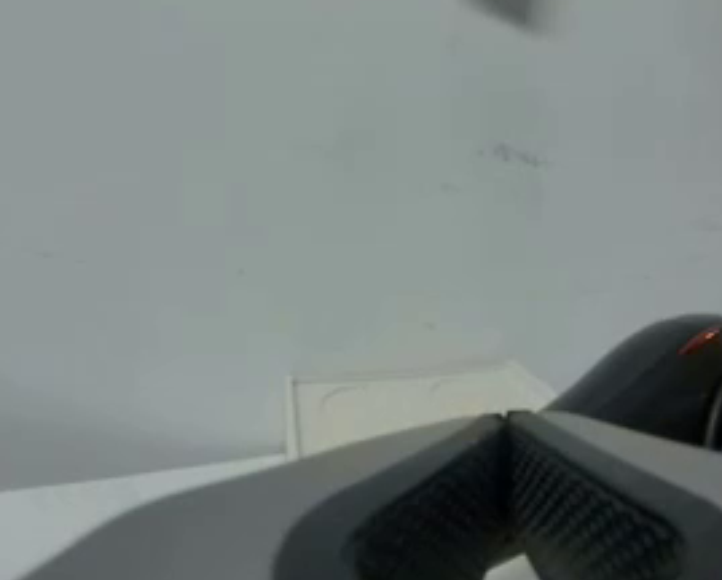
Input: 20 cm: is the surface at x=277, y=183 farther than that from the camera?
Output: yes
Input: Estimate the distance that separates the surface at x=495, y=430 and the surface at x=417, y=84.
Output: approximately 34.0 cm
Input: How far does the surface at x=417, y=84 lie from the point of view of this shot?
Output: approximately 35.0 cm
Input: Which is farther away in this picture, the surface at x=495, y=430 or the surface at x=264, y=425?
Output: the surface at x=264, y=425
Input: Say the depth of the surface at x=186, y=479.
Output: approximately 35.6 cm
